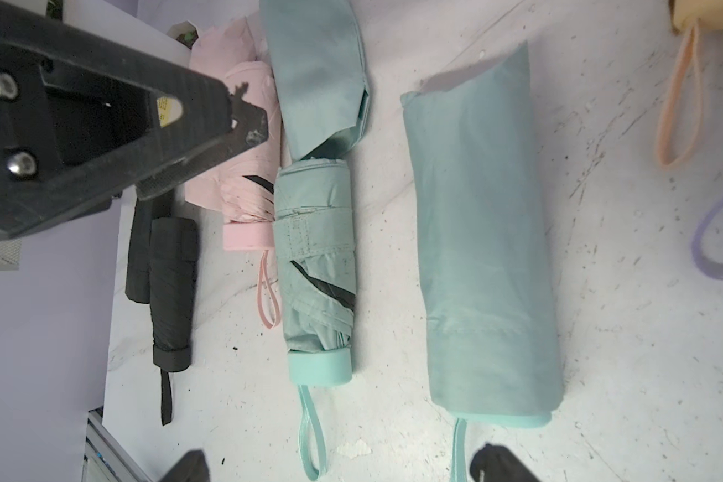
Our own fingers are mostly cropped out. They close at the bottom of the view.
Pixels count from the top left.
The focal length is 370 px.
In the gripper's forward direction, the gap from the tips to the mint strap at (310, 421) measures 6.3 inches.
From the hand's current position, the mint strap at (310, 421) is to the left.
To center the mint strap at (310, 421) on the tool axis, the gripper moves 1.1 inches left and 6.5 inches down.
